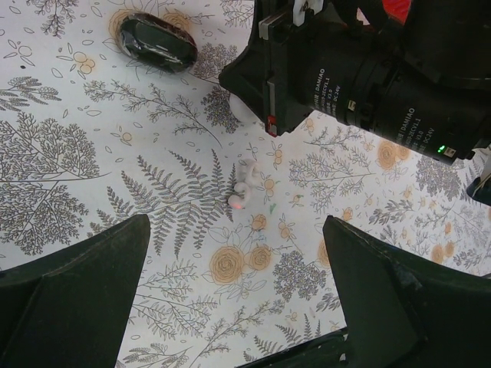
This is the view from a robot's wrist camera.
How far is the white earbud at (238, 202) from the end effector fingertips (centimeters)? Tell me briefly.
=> It's 15.3 centimetres.
